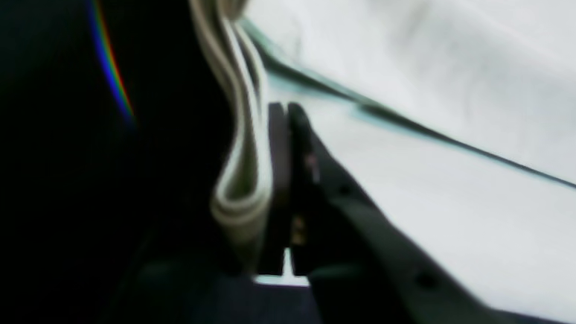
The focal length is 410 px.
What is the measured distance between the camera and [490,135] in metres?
0.172

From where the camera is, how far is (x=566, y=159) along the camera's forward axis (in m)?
0.187

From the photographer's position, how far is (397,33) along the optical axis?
14.9cm

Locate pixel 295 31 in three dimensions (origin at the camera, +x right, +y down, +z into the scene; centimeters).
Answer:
(0.2, -4.2, 12.9)

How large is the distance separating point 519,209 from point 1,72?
0.199 m

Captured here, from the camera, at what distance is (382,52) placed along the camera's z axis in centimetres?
14.8

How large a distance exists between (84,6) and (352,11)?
0.284ft

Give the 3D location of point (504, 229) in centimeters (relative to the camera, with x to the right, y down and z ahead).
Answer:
(9.2, 2.8, 18.0)

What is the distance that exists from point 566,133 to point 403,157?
8.2 cm

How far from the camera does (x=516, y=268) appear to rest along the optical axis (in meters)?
0.183

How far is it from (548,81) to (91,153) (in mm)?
179

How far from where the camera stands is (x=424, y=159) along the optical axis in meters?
0.163

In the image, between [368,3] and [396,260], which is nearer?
[396,260]

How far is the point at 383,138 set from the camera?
15.5 centimetres

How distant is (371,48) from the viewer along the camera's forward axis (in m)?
0.146

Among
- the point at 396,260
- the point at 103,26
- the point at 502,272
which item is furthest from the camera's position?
the point at 502,272

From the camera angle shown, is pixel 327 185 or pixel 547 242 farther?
pixel 547 242

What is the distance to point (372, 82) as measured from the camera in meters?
0.147

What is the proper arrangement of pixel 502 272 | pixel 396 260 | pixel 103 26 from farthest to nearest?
pixel 502 272
pixel 103 26
pixel 396 260

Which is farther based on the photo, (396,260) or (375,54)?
(375,54)

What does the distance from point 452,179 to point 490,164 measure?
0.77 inches

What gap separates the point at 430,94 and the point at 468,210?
0.052 metres

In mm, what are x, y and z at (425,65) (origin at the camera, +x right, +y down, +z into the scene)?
(52, -36, 156)
